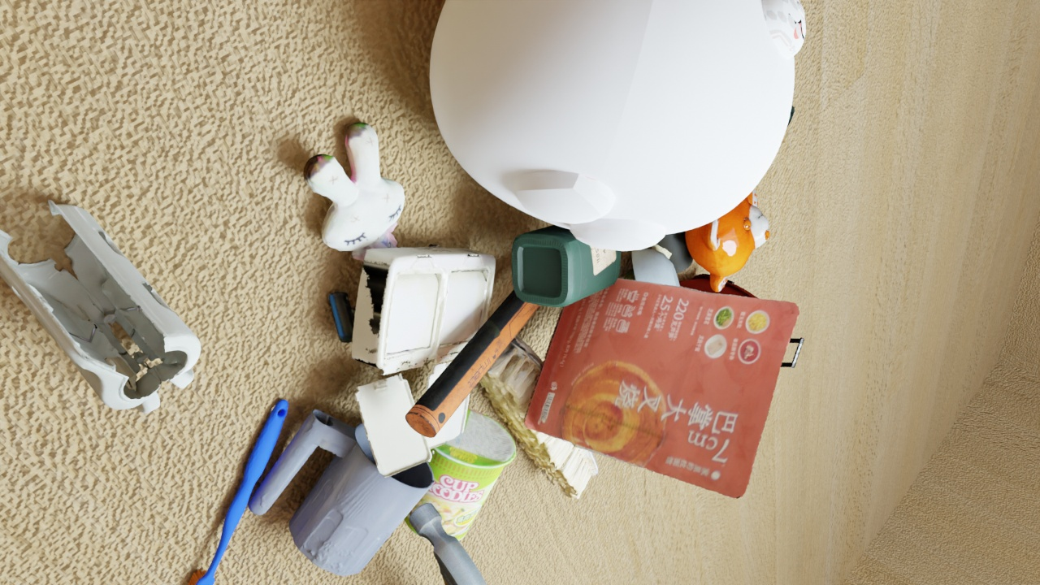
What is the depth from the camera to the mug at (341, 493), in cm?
64.0
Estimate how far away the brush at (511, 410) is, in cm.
80.4
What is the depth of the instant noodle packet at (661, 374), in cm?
65.2
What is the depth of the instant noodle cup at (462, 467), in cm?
73.7
